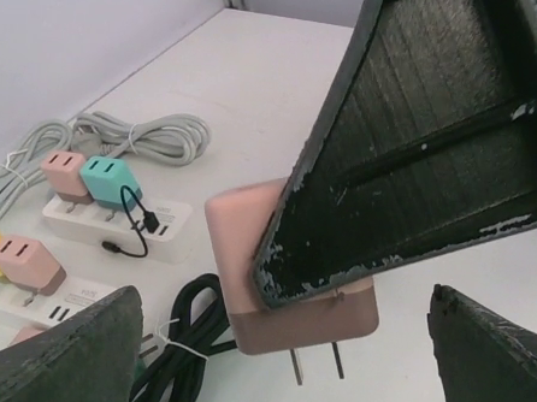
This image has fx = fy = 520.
**Range to the adapter at (105,172)?
A) 0.242 m
B) 0.896 m
C) 1.727 m
D) 0.465 m**
D

**does the white power strip at (83,223) fall within 0.26 m of gripper tips
A) No
B) Yes**
A

**Is the adapter at (105,172) positioned to the left or right of the gripper in this frame?
A) right
B) left**
B

